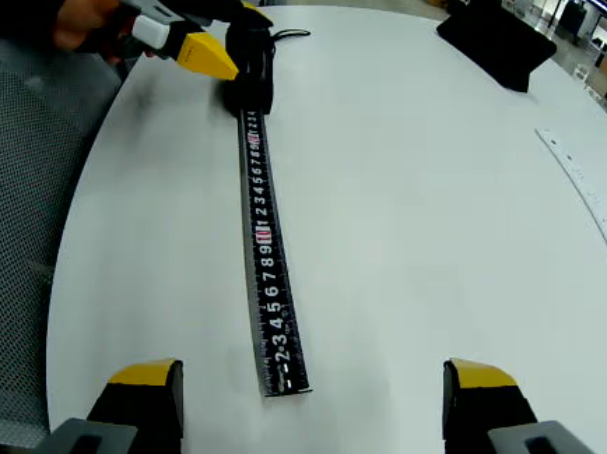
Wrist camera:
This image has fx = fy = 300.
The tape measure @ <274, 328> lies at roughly 15.9cm from the camera.
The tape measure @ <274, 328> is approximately 2.3cm in width.
